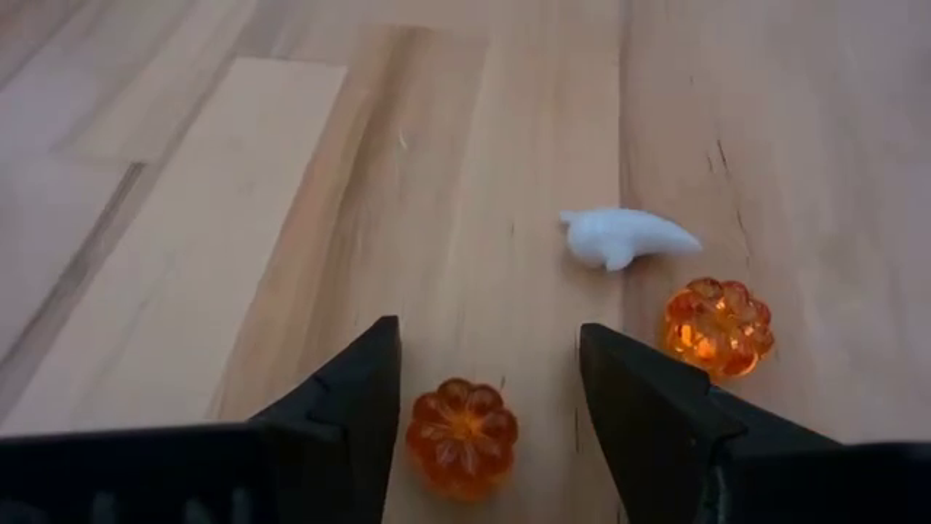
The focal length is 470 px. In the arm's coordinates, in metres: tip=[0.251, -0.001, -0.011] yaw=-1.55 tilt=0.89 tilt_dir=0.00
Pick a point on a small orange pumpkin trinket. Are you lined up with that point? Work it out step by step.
Small orange pumpkin trinket: pixel (463, 424)
Going straight down, the gripper lands at: (510, 355)
Error right in the image: about -0.011 m
Error up in the image: about -0.018 m
Image right, in the arm's axes = (cos(yaw), sin(yaw)) = (cos(-1.55), sin(-1.55)) = (0.021, -1.000)
Image up, in the arm's axes = (-sin(yaw), cos(yaw)) = (1.000, 0.021)
Move = error right * image right + error up * image up = -0.011 * (0.021, -1.000) + (-0.018) * (1.000, 0.021) = (-0.018, 0.011) m
Goal = tip + move = (0.251, -0.001) + (-0.018, 0.011) = (0.233, 0.010) m
Length of the move = sqrt((-0.018)^2 + 0.011^2) = 0.021 m
Lined up (within 0.02 m)? 0.021 >= 0.02, so no
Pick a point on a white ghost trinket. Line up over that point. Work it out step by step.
White ghost trinket: pixel (616, 233)
Going straight down, the gripper lands at: (510, 355)
Error right in the image: about 0.027 m
Error up in the image: about 0.027 m
Image right, in the arm's axes = (cos(yaw), sin(yaw)) = (cos(-1.55), sin(-1.55)) = (0.021, -1.000)
Image up, in the arm's axes = (-sin(yaw), cos(yaw)) = (1.000, 0.021)
Move = error right * image right + error up * image up = 0.027 * (0.021, -1.000) + 0.027 * (1.000, 0.021) = (0.028, -0.026) m
Goal = tip + move = (0.251, -0.001) + (0.028, -0.026) = (0.279, -0.027) m
Length of the move = sqrt(0.028^2 + (-0.026)^2) = 0.038 m
Lined up before the move (within 0.02 m)? 0.038 >= 0.02, so no
